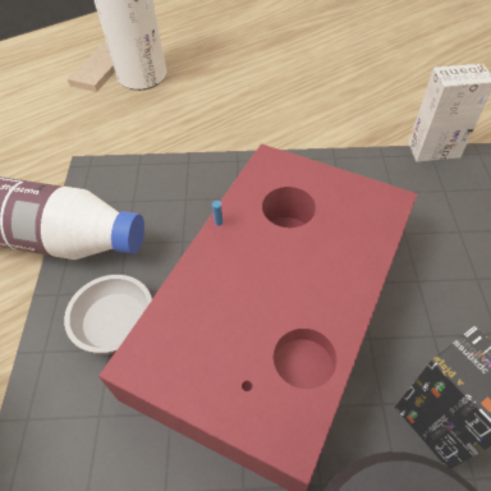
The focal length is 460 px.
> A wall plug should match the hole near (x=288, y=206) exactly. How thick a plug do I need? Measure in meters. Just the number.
0.039
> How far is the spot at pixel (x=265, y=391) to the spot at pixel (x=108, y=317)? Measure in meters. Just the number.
0.137
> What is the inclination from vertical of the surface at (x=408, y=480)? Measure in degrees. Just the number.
90
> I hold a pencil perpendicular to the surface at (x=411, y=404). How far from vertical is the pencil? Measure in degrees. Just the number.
90
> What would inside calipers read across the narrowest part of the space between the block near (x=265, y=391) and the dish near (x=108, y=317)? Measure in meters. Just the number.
0.006
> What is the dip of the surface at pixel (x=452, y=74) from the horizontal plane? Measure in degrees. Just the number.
0
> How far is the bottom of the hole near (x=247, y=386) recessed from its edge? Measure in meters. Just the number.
0.007
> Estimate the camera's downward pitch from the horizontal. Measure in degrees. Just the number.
54
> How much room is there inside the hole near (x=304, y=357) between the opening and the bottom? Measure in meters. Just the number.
0.016
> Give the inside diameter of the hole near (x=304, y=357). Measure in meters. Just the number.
0.037
